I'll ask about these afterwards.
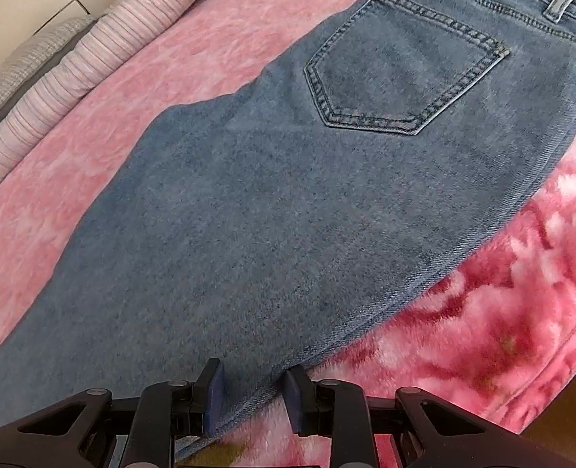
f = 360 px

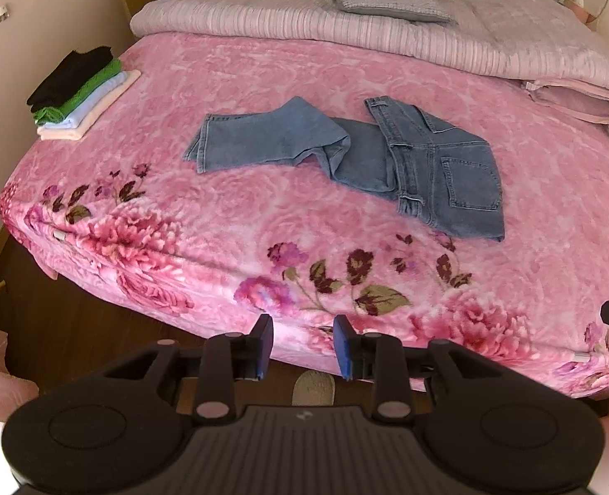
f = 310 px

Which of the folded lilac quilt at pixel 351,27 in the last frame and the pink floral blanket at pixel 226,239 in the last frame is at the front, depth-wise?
pink floral blanket
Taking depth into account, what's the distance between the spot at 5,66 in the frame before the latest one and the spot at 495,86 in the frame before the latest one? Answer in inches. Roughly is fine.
42
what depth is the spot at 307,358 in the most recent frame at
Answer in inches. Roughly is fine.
22
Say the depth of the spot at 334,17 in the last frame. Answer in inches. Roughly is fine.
32
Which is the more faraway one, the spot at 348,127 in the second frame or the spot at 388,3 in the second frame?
spot at 388,3 in the second frame
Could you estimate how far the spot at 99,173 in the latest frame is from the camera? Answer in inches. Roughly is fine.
24
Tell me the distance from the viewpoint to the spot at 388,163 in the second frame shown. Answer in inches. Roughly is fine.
24
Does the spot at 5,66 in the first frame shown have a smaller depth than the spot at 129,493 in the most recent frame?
No.
